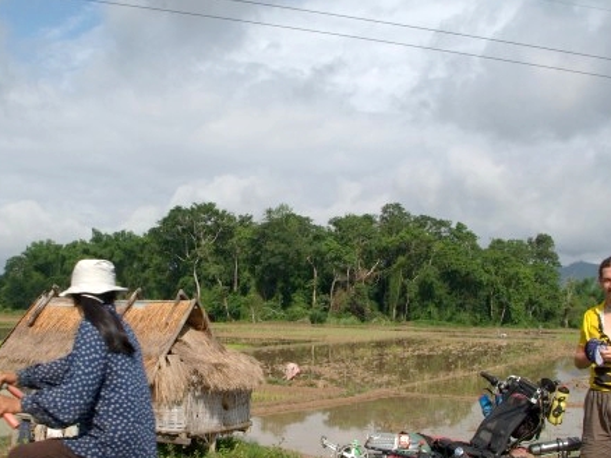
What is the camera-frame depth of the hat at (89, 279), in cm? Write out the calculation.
Edges: (62, 291), (126, 290)
Physical size across the line of sight ≈ 26.9 cm
Size in pixels = √((126 - 62)² + (291 - 290)²) = 64 px
Focal length ≈ 840 px
Depth = focal length · physical size / size in pixels = 840 · 26.9 / 64 = 353.1 cm
